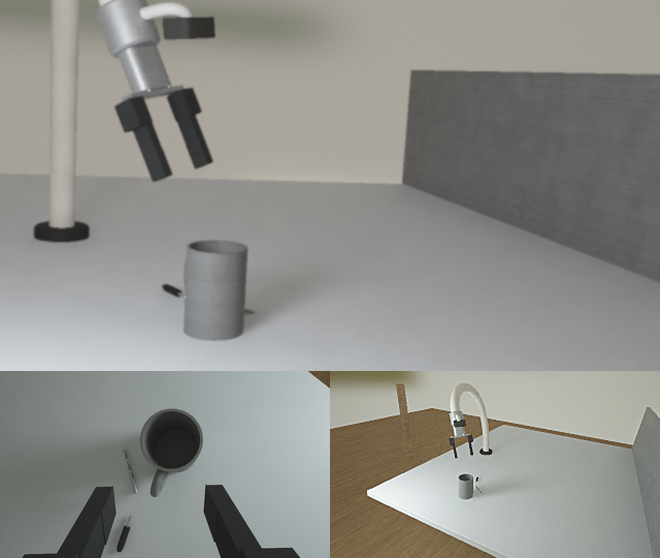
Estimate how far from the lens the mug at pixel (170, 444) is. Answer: about 327 mm
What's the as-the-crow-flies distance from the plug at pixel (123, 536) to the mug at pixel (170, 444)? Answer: about 156 mm
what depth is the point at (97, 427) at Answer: about 345 mm
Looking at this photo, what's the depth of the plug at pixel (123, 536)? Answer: about 321 mm
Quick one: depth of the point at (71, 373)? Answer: about 354 mm
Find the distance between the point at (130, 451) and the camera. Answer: about 337 mm
